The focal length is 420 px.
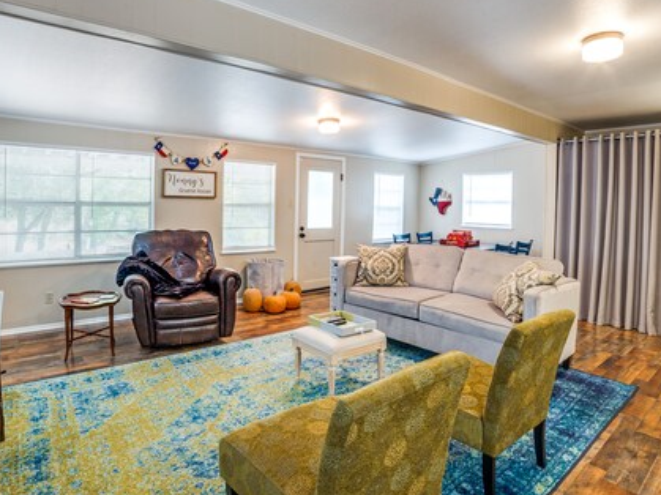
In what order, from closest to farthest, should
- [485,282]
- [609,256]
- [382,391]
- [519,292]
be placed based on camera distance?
[382,391] → [519,292] → [485,282] → [609,256]

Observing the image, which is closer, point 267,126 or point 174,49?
point 174,49

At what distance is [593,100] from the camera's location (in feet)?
12.7

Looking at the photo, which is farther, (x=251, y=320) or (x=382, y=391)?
(x=251, y=320)

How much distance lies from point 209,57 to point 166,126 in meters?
2.73

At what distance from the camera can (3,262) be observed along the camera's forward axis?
401 cm

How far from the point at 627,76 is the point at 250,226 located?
14.2 feet

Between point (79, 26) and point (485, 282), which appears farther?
point (485, 282)

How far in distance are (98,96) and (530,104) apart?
12.9 ft

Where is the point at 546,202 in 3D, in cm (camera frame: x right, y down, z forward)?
(254, -55, 503)

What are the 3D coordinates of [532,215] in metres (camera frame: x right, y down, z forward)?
(2.93, -0.50, 6.22)

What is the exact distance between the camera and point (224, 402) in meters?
2.80

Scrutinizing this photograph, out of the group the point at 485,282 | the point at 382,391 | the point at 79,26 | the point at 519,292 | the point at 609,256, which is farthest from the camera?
the point at 609,256

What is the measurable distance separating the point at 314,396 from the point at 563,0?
2682mm

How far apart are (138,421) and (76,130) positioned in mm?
3217

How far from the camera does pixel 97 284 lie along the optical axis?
4519mm

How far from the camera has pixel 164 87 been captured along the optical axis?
3.13m

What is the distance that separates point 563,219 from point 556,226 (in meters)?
0.11

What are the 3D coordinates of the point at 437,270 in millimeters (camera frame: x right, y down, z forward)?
(1070, 212, 4303)

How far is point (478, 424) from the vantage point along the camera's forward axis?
1939 millimetres

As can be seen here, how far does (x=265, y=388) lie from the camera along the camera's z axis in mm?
3019

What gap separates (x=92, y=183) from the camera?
443 cm

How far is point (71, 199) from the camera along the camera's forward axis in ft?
14.2
